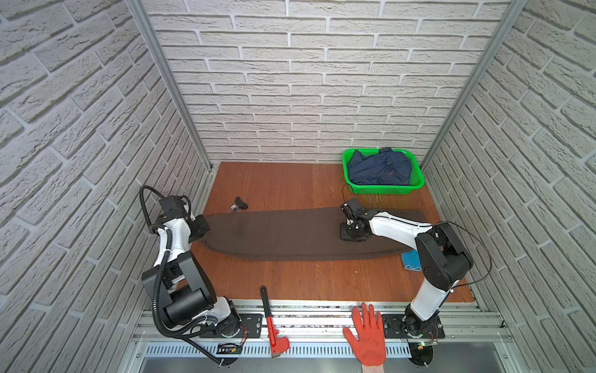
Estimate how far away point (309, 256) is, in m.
0.920
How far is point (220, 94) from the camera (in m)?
0.968
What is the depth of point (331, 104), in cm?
100.9
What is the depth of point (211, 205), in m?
1.071
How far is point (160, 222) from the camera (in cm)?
58.8
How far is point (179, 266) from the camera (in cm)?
43.4
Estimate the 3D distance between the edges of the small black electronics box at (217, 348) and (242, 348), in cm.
9.3
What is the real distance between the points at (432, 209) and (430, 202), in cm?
4.6
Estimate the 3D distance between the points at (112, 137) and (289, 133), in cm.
68.7
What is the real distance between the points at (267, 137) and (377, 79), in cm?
56.6
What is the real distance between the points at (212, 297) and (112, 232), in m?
0.415
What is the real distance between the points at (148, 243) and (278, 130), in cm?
71.7
